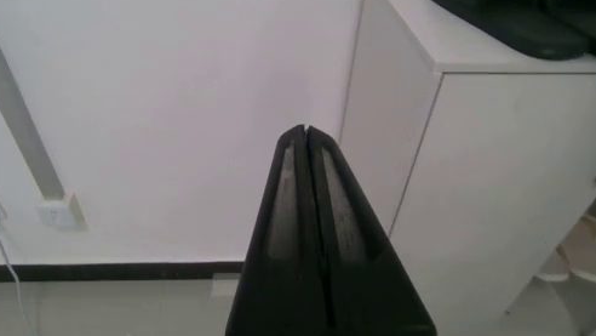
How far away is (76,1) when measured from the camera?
493mm

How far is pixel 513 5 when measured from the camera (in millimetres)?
375

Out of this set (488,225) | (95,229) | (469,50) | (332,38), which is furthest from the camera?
(95,229)

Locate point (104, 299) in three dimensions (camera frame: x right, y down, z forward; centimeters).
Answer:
(-42.9, 29.1, 84.6)

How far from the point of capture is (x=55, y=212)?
697 millimetres

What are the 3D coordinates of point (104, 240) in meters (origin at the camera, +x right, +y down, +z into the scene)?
(-0.402, 0.152, 0.792)

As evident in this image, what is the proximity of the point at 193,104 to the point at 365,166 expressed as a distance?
0.28 meters

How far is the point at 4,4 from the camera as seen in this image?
48.5cm

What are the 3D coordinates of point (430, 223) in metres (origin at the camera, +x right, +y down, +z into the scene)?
(0.145, 0.061, 0.442)

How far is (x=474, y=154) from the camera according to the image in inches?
14.83

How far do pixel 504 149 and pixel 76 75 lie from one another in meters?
0.56

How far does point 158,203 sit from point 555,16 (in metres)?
0.66

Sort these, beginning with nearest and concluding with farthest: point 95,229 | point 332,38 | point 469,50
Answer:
1. point 469,50
2. point 332,38
3. point 95,229

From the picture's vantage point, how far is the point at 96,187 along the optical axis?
69.6cm

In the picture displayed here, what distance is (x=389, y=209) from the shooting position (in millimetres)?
441

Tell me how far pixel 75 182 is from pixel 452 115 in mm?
640

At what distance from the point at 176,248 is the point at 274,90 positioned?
0.43 meters

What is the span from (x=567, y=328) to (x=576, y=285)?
3.43 inches

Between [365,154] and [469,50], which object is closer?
[469,50]

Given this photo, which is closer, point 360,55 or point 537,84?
point 537,84

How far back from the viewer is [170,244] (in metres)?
0.82

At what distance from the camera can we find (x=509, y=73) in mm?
321

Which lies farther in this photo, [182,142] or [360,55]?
[182,142]
